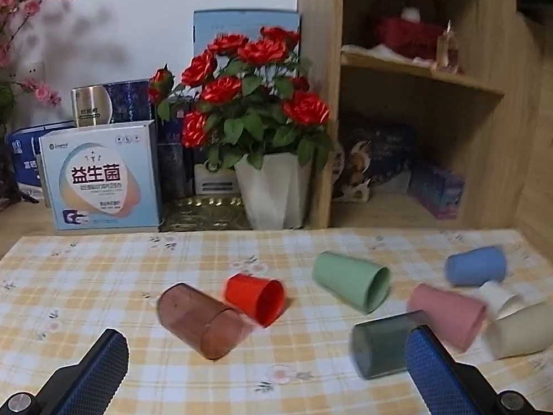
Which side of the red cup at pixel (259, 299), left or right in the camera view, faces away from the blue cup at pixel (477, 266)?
left

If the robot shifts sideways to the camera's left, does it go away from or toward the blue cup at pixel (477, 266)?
away from

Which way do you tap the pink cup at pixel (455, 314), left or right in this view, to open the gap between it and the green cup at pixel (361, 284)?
right

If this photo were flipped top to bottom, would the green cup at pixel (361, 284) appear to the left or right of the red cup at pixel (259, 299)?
right

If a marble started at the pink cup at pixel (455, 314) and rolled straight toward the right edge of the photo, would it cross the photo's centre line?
no

